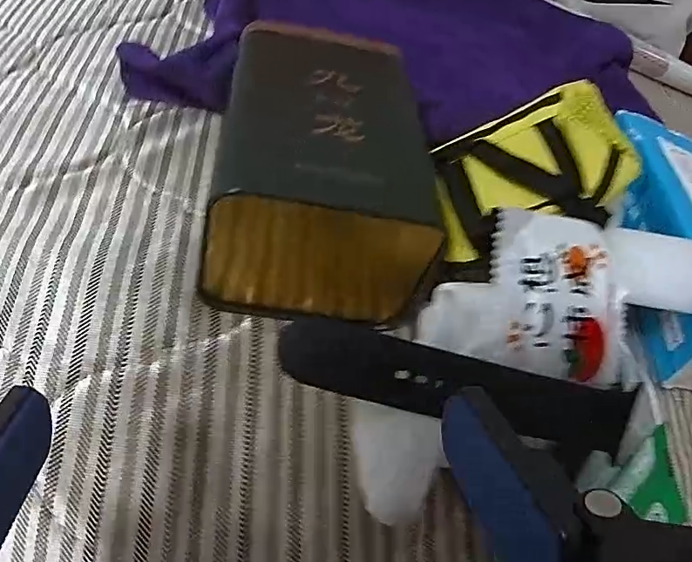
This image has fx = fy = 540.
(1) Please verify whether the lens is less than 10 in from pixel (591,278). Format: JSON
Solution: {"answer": true}
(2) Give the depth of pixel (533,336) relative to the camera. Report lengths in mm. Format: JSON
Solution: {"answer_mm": 170}
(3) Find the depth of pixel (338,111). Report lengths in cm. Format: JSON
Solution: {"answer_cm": 18.9}
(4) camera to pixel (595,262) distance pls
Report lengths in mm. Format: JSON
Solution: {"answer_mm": 178}
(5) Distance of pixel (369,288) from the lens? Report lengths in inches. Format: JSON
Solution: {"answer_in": 7.6}
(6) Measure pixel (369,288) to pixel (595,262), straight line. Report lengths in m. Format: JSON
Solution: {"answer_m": 0.083}
